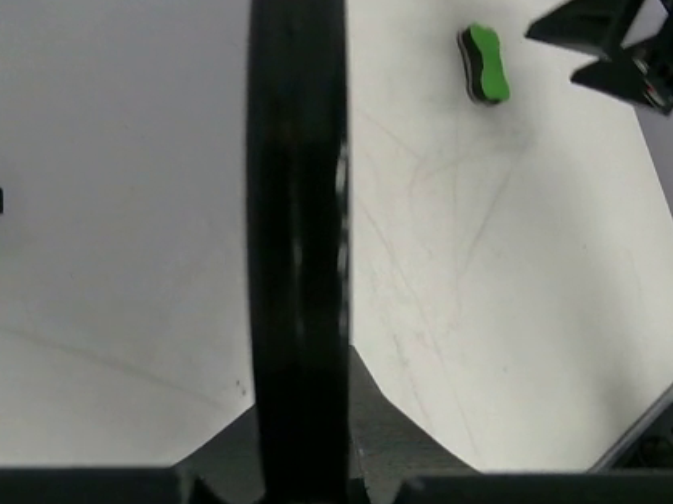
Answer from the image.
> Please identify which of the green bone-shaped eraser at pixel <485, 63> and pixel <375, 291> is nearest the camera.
pixel <375, 291>
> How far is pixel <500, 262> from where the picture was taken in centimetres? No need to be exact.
54
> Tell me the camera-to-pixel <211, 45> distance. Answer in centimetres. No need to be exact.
41
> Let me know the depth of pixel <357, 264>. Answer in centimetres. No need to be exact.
44
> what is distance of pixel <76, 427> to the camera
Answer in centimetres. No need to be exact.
31
